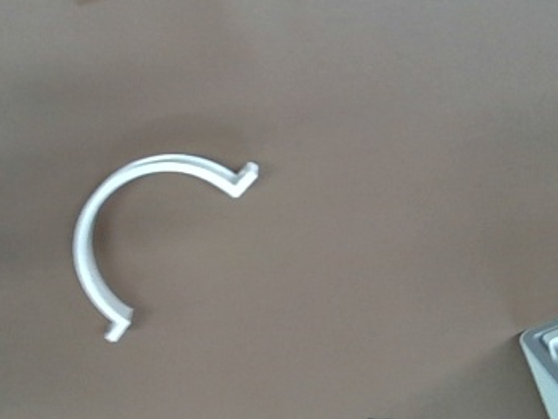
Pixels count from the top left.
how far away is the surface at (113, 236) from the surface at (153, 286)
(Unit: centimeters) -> 6 cm
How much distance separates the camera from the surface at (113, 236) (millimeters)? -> 522 mm
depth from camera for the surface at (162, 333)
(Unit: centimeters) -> 56 cm
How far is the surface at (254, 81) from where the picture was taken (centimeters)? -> 49 cm
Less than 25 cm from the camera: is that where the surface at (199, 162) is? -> no
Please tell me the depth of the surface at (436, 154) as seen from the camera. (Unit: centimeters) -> 52 cm
